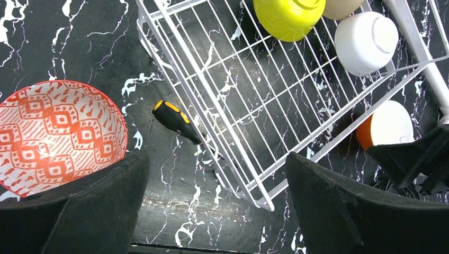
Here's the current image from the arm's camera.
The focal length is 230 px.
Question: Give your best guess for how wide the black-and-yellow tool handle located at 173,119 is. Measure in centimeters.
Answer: 2.9 centimeters

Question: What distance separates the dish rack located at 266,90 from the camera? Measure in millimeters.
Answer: 394 millimeters

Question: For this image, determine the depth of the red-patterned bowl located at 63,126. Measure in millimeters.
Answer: 256 millimeters

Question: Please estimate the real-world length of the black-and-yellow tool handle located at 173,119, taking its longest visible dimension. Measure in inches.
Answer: 3.3 inches

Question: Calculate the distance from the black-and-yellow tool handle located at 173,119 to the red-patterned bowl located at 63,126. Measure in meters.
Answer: 0.128 meters

